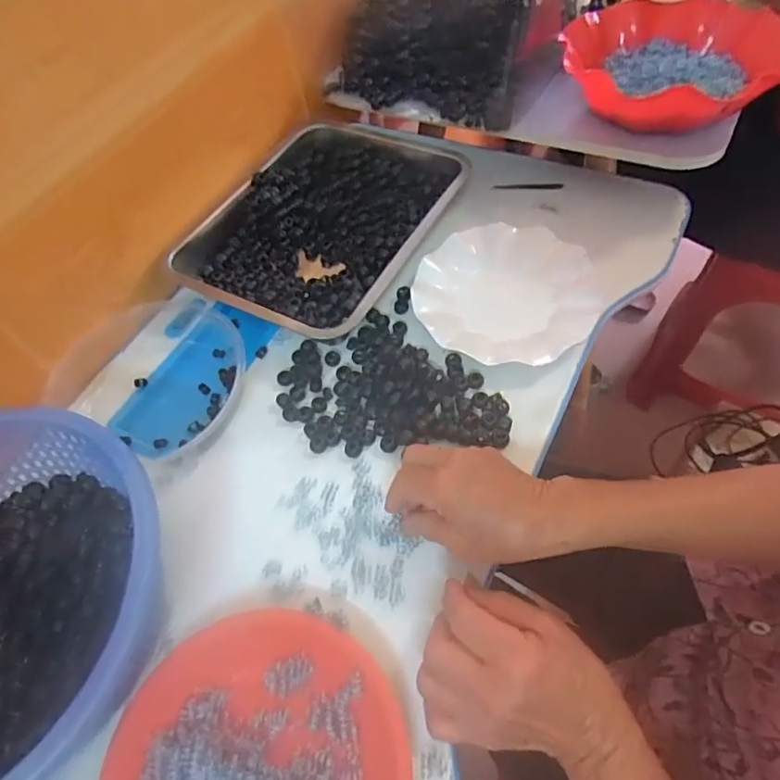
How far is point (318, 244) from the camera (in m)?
0.597
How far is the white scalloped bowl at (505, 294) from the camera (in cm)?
56.1
